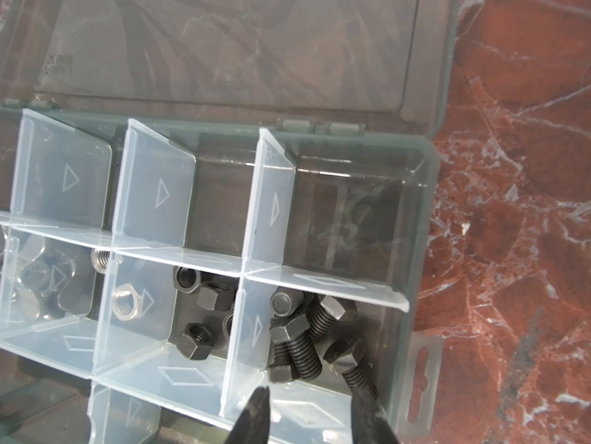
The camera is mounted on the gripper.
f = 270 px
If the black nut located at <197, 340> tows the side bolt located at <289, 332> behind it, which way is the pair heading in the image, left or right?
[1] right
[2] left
[2] left
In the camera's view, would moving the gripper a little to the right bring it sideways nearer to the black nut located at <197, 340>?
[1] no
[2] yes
[1] no
